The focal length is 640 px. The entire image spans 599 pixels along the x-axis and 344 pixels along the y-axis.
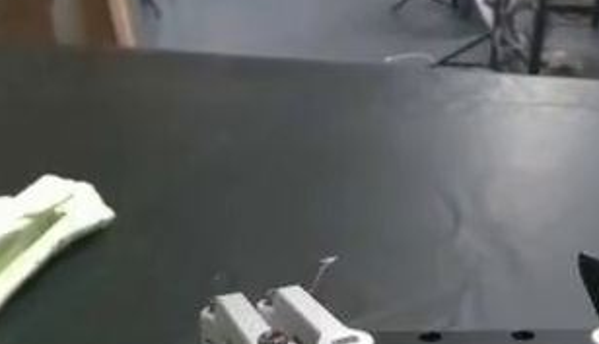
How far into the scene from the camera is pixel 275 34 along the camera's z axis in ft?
10.29

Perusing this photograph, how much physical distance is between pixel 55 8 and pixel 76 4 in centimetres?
4.0

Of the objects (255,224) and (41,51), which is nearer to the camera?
(255,224)

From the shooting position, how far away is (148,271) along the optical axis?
0.39 metres

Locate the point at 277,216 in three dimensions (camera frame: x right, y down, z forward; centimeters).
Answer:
(-1.2, 2.8, 42.5)

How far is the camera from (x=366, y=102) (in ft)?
1.84

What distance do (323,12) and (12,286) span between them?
126.28 inches

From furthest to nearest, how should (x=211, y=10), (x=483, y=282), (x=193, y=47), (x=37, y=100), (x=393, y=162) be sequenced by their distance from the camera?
(x=211, y=10) → (x=193, y=47) → (x=37, y=100) → (x=393, y=162) → (x=483, y=282)

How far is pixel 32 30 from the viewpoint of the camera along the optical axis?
4.308ft

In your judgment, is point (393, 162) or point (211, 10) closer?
point (393, 162)

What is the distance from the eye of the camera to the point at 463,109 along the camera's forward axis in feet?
1.78

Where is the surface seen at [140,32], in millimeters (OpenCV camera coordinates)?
(-730, -670, 3196)

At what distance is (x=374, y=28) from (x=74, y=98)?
272.5 cm

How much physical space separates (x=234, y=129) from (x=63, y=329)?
21.8 cm

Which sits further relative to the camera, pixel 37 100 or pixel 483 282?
pixel 37 100

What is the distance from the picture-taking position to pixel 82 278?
1.276ft

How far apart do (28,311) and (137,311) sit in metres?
0.06

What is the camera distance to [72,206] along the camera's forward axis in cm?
41.6

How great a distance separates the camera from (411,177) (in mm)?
452

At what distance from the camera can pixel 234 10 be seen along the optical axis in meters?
3.50

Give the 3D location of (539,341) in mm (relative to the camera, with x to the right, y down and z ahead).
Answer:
(62, 44, 160)

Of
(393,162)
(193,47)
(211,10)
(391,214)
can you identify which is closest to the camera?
(391,214)

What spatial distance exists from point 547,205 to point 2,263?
321 mm
